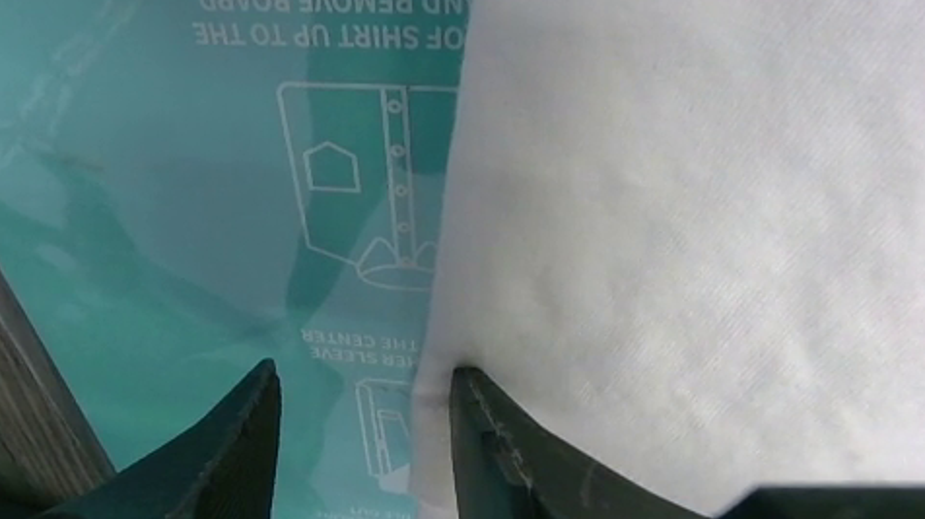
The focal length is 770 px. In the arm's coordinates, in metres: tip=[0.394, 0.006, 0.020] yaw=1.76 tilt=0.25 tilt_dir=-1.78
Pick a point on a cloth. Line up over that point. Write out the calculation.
Cloth: pixel (725, 243)
Where the gripper would land: (377, 356)
Gap right in the image: about 0.054 m
Gap up in the image: about 0.042 m
Image right, in the arm's axes = (cos(yaw), sin(yaw)) = (cos(1.76), sin(1.76)) = (-0.188, 0.982)
Image up, in the arm's axes = (-sin(yaw), cos(yaw)) = (-0.982, -0.188)
Move = gap right * image right + gap up * image up = 0.054 * (-0.188, 0.982) + 0.042 * (-0.982, -0.188) = (-0.051, 0.045) m
Goal = tip + move = (0.394, 0.006) + (-0.051, 0.045) = (0.343, 0.051) m
Distance to move = sqrt((-0.051)^2 + 0.045^2) = 0.068 m
Lined up before moving (within 0.02 m)? 0.068 >= 0.02, so no
